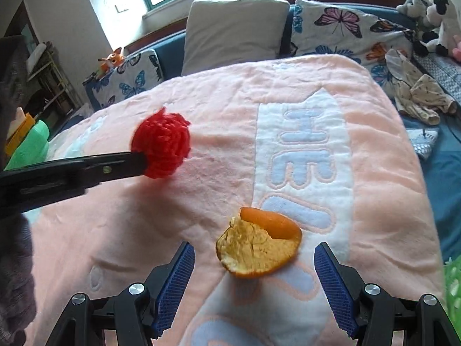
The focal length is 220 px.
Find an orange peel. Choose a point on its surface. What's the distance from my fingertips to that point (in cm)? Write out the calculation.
Where the fingertips would meet: at (255, 249), depth ~ 12.9 cm
Orange peel: at (258, 244), depth ~ 13.0 cm
Forward = object depth - fingertip depth = 13.0 - 12.9 = 0.1 cm
Right of the fingertips ~ 0.1 cm
Down from the fingertips ~ -0.3 cm
Straight-line distance = sqrt(forward**2 + right**2 + down**2) = sqrt(0.1**2 + 0.1**2 + (-0.3)**2) = 0.3 cm
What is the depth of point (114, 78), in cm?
100.5
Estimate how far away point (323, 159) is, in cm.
18.0
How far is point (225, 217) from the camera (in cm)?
16.7
